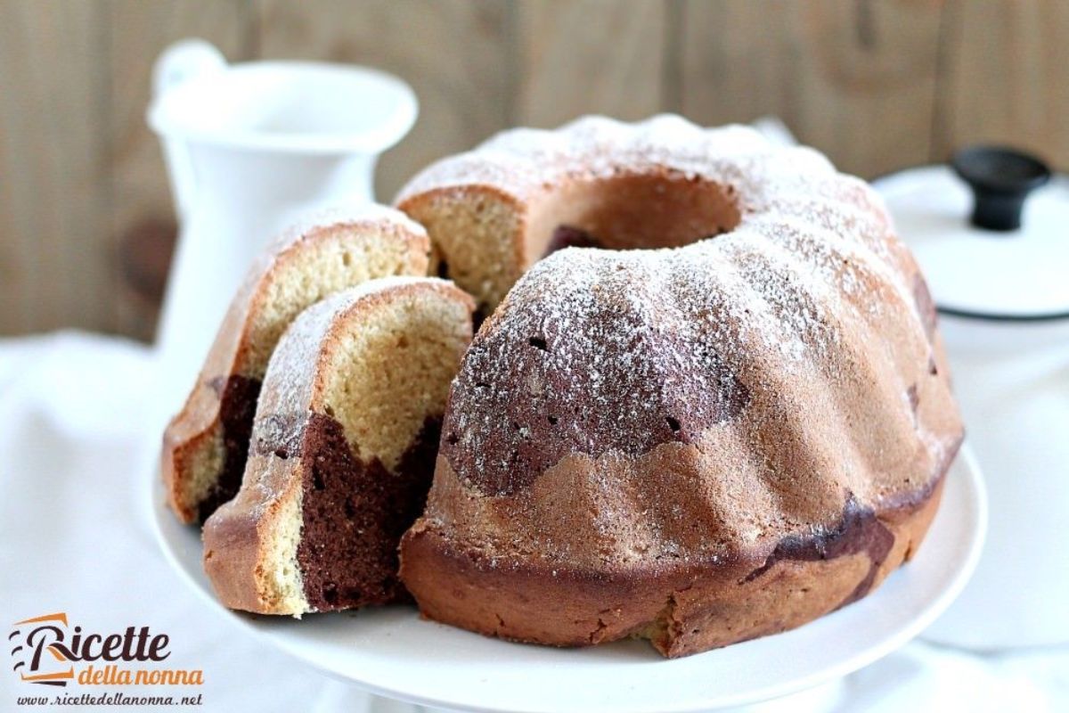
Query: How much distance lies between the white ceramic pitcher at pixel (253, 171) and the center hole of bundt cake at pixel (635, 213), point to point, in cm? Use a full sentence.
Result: The distance from the white ceramic pitcher at pixel (253, 171) to the center hole of bundt cake at pixel (635, 213) is 16.3 centimeters.
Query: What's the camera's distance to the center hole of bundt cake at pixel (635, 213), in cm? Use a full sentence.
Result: The center hole of bundt cake at pixel (635, 213) sits 82.3 centimeters from the camera.
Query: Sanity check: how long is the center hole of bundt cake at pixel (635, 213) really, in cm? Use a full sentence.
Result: Taking its longest dimension, the center hole of bundt cake at pixel (635, 213) measures about 8.4 centimeters.
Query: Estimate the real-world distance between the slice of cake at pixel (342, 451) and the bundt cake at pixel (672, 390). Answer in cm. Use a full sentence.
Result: The direct distance between the slice of cake at pixel (342, 451) and the bundt cake at pixel (672, 390) works out to 12.2 centimeters.
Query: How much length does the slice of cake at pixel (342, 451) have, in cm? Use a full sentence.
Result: The longest side of the slice of cake at pixel (342, 451) is approximately 13.2 centimeters.
